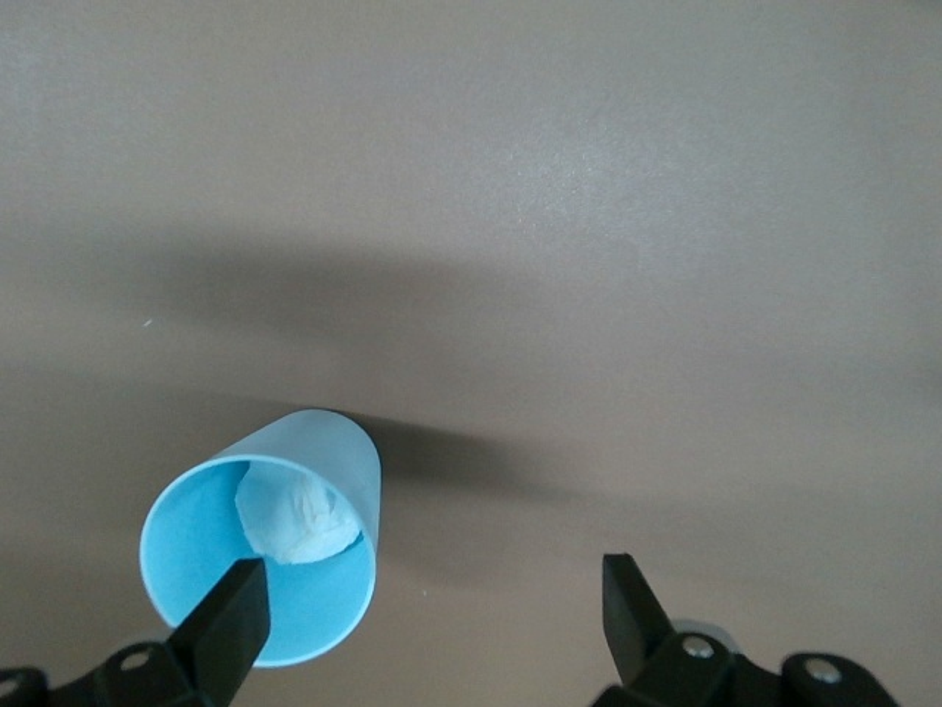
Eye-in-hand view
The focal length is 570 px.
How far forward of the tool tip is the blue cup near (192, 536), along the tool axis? I'd say 5.1 cm.
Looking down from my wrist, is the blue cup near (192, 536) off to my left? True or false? true
